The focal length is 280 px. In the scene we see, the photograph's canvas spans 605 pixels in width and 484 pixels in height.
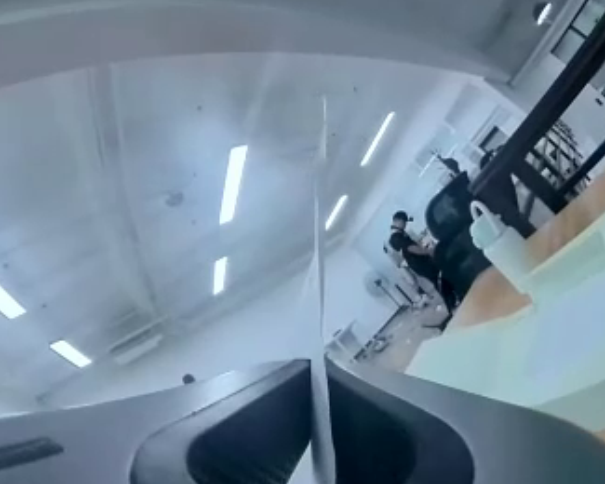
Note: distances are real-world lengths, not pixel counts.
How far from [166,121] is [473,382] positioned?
10.251ft

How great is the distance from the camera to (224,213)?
11.104 ft

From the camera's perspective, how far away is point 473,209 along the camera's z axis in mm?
548

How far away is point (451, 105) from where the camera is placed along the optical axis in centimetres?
432.3

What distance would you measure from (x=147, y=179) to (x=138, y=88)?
1073 mm

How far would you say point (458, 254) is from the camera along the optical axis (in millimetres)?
1041

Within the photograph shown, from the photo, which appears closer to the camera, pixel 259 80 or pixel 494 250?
pixel 494 250

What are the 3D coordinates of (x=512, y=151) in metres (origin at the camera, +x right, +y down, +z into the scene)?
(0.663, -0.277, 0.729)

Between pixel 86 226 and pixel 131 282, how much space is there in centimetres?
131.2

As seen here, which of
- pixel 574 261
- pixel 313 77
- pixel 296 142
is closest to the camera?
pixel 574 261

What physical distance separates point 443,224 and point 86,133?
282.7 cm

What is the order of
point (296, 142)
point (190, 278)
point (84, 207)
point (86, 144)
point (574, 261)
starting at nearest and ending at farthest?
point (574, 261) → point (86, 144) → point (84, 207) → point (296, 142) → point (190, 278)

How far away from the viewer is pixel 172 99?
2.462 metres

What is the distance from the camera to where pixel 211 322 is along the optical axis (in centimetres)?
540.8

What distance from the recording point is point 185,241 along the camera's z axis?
4049mm

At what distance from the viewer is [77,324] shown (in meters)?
3.576

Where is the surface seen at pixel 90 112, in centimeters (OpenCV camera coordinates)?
(-182.7, -106.6, 195.8)

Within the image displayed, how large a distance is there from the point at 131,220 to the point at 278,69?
8.299 feet

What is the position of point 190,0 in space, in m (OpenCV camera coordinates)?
(-0.478, -0.982, 0.895)

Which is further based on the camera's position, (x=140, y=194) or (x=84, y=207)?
(x=140, y=194)

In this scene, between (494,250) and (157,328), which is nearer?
(494,250)

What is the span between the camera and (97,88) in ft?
6.164

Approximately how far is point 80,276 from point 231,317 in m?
2.998
